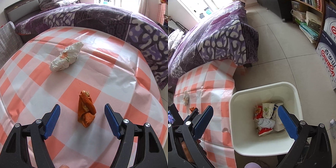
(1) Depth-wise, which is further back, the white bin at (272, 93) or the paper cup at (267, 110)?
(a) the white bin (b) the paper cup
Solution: (b)
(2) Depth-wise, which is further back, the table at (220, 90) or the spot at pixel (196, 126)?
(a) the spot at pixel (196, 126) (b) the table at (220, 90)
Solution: (b)
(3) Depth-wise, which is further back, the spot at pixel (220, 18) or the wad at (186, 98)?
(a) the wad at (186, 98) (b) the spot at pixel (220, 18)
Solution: (b)
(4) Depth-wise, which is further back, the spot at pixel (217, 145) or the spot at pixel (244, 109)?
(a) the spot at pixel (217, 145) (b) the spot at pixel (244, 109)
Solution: (b)
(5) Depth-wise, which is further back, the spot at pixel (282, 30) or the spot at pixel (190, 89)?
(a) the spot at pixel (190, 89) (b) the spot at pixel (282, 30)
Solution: (b)
